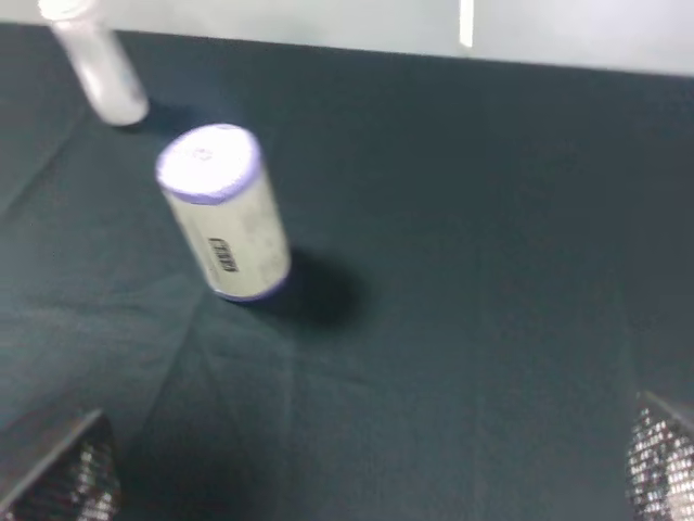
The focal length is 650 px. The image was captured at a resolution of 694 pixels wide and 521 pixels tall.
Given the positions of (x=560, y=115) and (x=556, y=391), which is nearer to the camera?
(x=556, y=391)

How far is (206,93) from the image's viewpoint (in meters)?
0.637

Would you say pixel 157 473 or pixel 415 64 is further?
pixel 415 64

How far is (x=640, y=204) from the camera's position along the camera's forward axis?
1.728 ft

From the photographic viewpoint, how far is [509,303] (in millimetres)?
473

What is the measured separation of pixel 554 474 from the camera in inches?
15.62

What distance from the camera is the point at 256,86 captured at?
64.3cm

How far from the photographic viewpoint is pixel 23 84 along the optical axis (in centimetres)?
65.9

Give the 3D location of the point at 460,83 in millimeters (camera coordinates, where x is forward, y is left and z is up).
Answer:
(632, -112, 175)

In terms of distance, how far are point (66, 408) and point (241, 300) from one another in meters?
0.135

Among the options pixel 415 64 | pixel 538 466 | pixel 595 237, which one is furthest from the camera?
pixel 415 64

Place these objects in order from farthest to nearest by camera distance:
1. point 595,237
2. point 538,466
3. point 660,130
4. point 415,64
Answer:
point 415,64 > point 660,130 > point 595,237 > point 538,466

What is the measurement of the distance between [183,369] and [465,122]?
0.333m

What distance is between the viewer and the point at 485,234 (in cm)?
51.4

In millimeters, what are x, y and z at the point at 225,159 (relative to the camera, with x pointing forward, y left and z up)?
(401, 73, 65)

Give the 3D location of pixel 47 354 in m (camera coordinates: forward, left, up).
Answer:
(0.462, 0.208, -0.063)

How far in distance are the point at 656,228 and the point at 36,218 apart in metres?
0.497

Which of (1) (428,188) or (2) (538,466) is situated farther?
(1) (428,188)

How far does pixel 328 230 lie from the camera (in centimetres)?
52.2

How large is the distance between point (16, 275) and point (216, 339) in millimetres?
172

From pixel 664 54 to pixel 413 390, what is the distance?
0.420m

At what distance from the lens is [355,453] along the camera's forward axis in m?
0.409

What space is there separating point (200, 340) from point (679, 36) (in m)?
0.504
